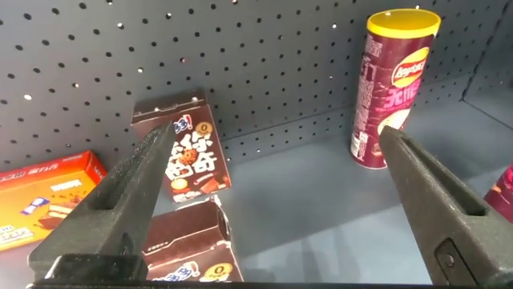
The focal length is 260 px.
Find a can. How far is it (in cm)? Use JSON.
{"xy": [401, 28], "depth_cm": 26.7}
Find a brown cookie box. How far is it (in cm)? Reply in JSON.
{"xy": [196, 176], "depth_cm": 36.9}
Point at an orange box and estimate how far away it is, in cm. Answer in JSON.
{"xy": [45, 188], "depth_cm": 31.5}
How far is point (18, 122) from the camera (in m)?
0.30
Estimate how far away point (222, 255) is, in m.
0.18
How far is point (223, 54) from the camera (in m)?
0.32
